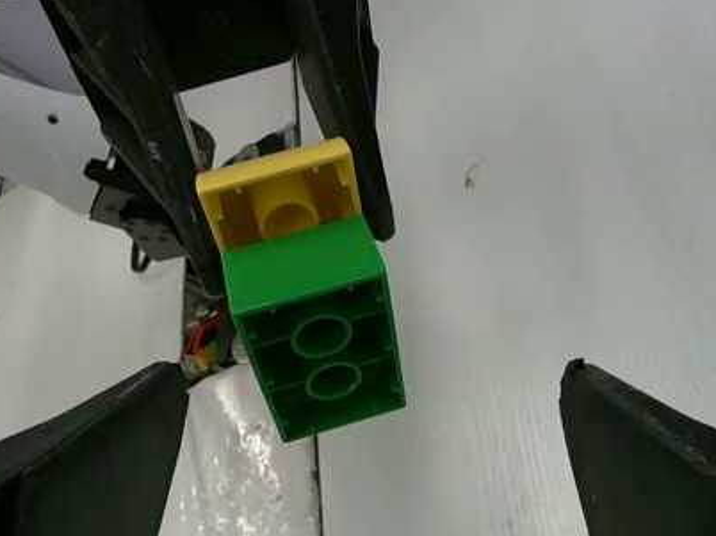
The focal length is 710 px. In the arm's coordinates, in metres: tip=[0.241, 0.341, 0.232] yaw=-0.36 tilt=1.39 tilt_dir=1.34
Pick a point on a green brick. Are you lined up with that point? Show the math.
Green brick: at (319, 337)
Where the gripper would land if lowered vertically: (659, 522)
Error right in the picture ≈ -0.009 m
Error up in the picture ≈ 0.009 m
Picture right, in the arm's axes = (cos(yaw), sin(yaw)) = (cos(-0.36), sin(-0.36)) = (0.936, -0.352)
Picture up, in the arm's axes = (-sin(yaw), cos(yaw)) = (0.352, 0.936)
Move = error right × picture right + error up × picture up = -0.009 × (0.936, -0.352) + 0.009 × (0.352, 0.936) = (-0.005, 0.012) m
New position = tip + move = (0.241, 0.341) + (-0.005, 0.012) = (0.236, 0.353) m
Distance to move = √((-0.005)² + 0.012²) = 0.013 m
Lined up (within 0.02 m)? 0.013 < 0.02, so yes
